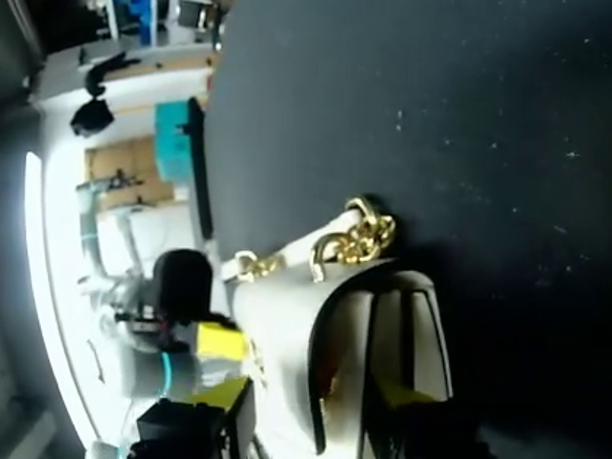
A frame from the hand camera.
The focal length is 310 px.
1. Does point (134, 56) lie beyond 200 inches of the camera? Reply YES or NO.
NO.
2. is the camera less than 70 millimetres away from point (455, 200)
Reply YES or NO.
NO.
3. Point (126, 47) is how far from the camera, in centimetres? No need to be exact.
265
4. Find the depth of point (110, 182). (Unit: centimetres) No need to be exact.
128
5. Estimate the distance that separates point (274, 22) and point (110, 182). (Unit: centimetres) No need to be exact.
142
